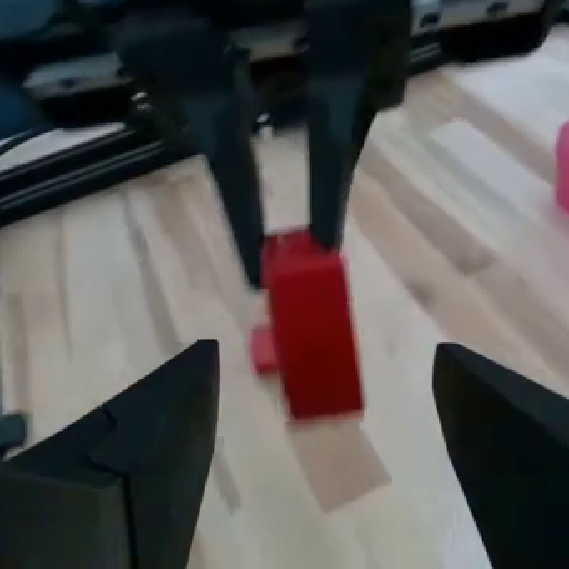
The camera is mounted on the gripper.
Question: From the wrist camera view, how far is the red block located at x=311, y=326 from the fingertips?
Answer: Roughly 4.2 centimeters.

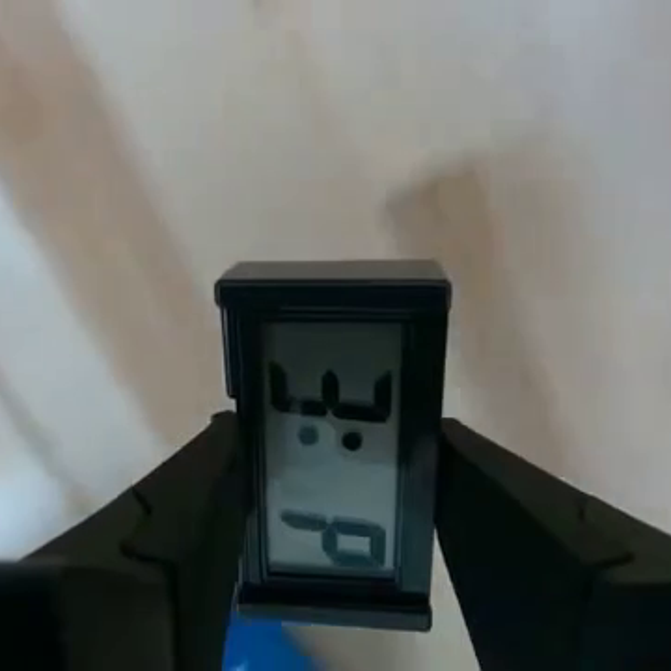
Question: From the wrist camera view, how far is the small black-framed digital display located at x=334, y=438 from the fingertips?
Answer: Roughly 1.2 centimeters.

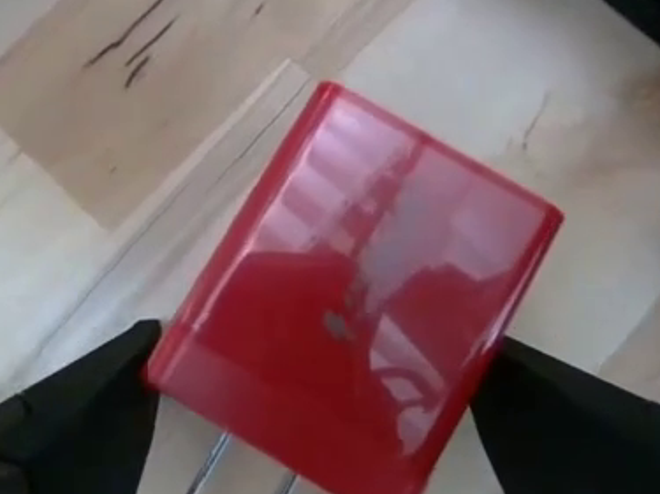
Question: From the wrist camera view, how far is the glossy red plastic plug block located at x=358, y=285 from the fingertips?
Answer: Roughly 2.7 centimeters.

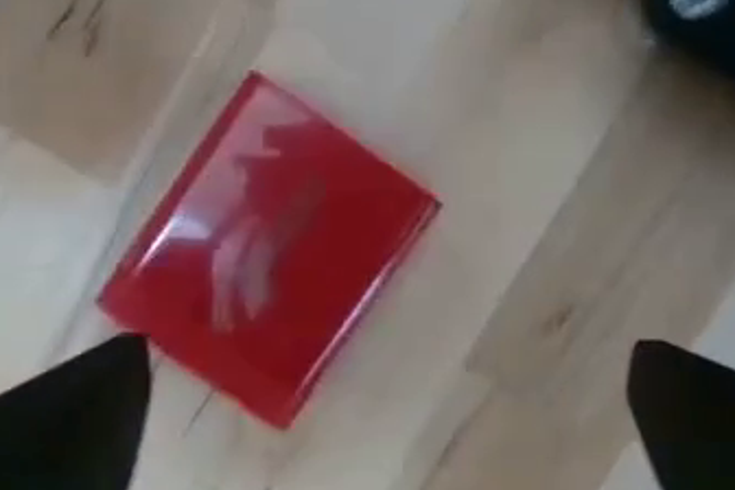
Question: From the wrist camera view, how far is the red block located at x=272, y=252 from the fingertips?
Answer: Roughly 4.1 centimeters.

